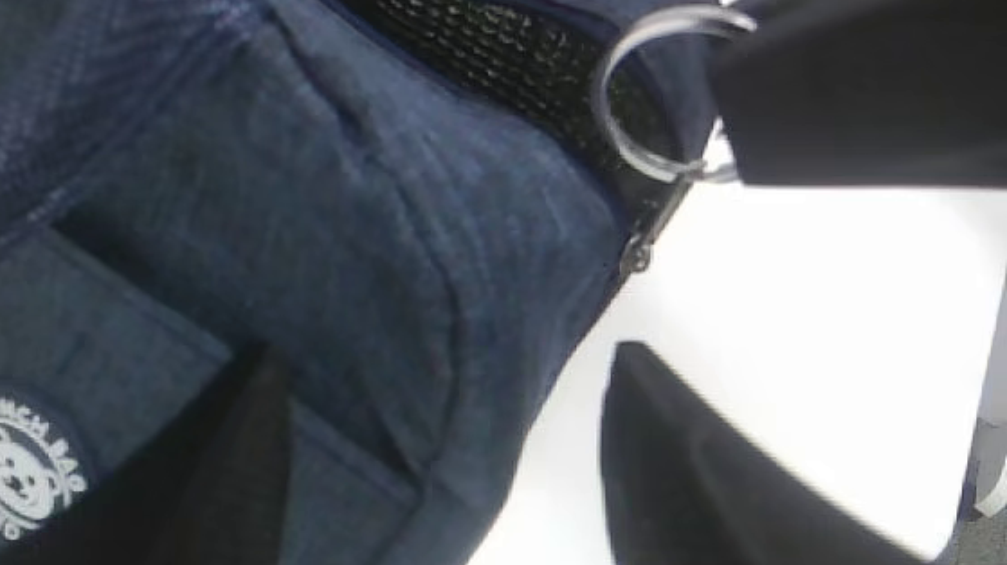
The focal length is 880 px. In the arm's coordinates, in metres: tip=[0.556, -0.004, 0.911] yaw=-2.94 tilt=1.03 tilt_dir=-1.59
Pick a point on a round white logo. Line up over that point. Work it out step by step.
Round white logo: pixel (22, 461)
Where the gripper would land: (451, 433)
Offset right in the picture ~ -0.057 m
Offset up in the picture ~ 0.012 m (measured in the arm's xy plane; from this camera angle, the point appears below the landing spot)
Picture right, in the arm's axes = (cos(yaw), sin(yaw)) = (cos(-2.94), sin(-2.94)) = (-0.980, -0.200)
Picture up, in the arm's axes = (-sin(yaw), cos(yaw)) = (0.200, -0.980)
Move = offset right * picture right + offset up * picture up = -0.057 * (-0.980, -0.200) + 0.012 * (0.200, -0.980) = (0.058, 0.000) m
Target = tip + move = (0.556, -0.004) + (0.058, 0.000) = (0.614, -0.004) m
Length of the move = sqrt(0.058**2 + 0.000**2) = 0.058 m
Lined up before moving (within 0.02 m)? 0.058 >= 0.02, so no
